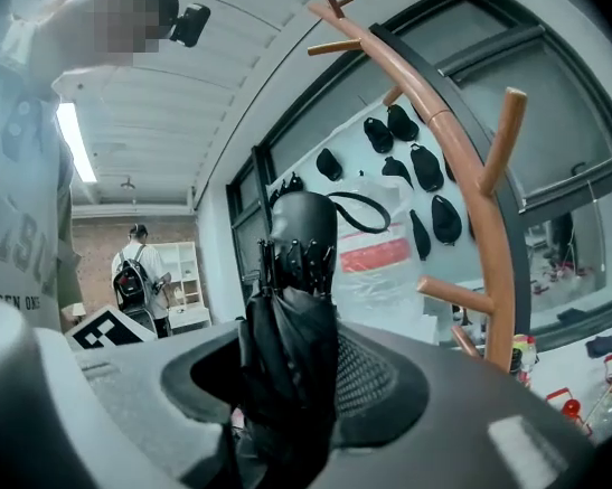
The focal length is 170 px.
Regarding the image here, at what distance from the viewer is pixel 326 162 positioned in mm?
1120

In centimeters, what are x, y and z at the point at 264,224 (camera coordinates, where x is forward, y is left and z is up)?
(167.0, 41.9, 20.4)

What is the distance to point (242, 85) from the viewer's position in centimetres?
117.2

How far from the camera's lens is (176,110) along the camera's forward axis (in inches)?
44.55

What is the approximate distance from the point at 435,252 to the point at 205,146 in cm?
259.0

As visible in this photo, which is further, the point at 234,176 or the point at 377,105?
the point at 234,176

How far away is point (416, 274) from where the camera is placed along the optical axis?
0.405 metres

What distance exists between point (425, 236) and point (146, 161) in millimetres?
3036

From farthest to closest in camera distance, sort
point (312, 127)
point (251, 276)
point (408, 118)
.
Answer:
1. point (251, 276)
2. point (312, 127)
3. point (408, 118)

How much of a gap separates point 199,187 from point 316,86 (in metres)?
2.332

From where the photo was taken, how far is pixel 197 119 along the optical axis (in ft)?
4.448

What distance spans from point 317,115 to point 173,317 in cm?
307.5

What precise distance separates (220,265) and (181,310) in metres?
1.054

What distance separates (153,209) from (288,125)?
8.636ft

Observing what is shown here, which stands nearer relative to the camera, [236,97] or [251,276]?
[236,97]

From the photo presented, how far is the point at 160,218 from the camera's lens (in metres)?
2.472

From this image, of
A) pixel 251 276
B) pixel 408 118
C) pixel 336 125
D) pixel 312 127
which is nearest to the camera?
pixel 408 118

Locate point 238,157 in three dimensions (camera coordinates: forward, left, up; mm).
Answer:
(1880, 834, 1102)

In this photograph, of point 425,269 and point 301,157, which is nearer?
point 425,269

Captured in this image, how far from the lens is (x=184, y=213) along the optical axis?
265.6 centimetres

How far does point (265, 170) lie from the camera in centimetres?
175.5

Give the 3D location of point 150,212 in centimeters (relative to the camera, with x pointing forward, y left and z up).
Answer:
(221.2, 266.8, 54.7)

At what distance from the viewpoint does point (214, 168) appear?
199.4cm
